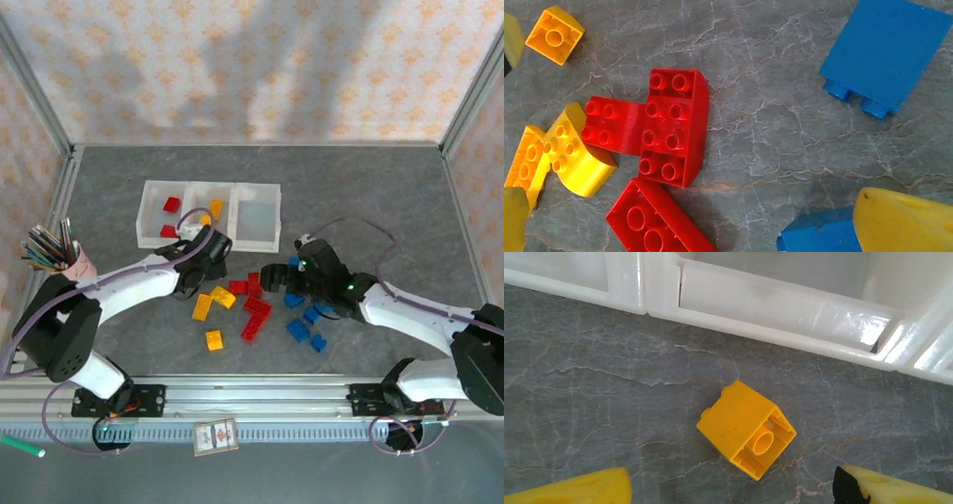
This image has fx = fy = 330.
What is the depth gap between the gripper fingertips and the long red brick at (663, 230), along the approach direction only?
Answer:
Close to 51 mm.
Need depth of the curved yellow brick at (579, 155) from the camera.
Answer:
Somewhere near 212 mm.
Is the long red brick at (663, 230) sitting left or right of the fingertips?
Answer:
Easy: left.
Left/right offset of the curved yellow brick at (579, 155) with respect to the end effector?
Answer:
Approximately 73 mm to the left.
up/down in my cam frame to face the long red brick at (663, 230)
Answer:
Shift down.
